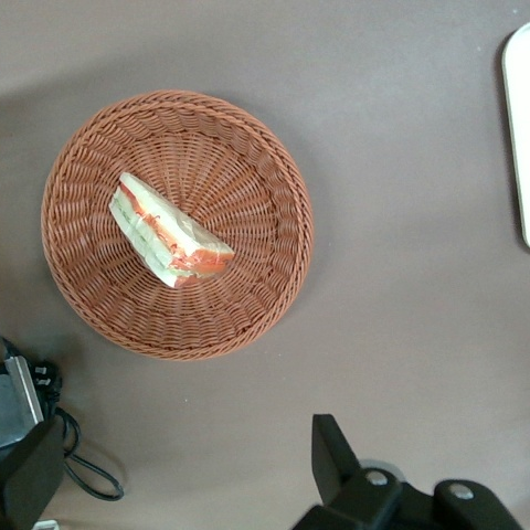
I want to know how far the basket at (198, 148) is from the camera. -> 48 centimeters.
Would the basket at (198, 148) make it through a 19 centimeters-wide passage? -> No.
